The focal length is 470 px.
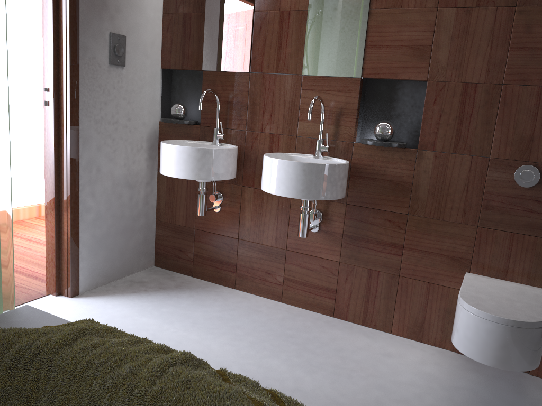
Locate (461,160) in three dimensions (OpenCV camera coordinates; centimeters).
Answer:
(87, -19, 215)

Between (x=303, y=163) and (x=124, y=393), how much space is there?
1.32 m

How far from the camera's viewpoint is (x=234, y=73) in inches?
104

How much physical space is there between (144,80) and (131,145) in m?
0.39

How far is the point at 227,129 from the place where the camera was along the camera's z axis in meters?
2.70

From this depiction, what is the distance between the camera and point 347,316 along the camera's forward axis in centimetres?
252

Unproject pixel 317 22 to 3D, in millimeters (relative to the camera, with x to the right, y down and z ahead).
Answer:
(236, -907, 2362)

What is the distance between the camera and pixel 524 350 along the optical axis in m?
1.66

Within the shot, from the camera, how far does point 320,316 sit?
255 centimetres

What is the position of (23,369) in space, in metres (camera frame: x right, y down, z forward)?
(-0.55, 0.37, 1.04)

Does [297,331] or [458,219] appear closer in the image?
[458,219]

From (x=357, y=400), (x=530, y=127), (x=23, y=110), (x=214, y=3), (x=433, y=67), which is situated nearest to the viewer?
(x=357, y=400)

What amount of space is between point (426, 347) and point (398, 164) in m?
0.91

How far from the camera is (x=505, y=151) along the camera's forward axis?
6.74 feet

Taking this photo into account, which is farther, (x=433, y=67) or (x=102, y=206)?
(x=102, y=206)

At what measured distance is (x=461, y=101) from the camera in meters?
2.11

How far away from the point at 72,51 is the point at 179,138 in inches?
31.0

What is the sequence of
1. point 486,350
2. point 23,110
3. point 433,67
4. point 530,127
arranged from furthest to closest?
1. point 23,110
2. point 433,67
3. point 530,127
4. point 486,350

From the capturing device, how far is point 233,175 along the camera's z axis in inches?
99.2

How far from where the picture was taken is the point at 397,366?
2109 mm

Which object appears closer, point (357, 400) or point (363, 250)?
point (357, 400)

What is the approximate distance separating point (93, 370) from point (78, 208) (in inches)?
64.1

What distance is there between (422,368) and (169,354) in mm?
1427
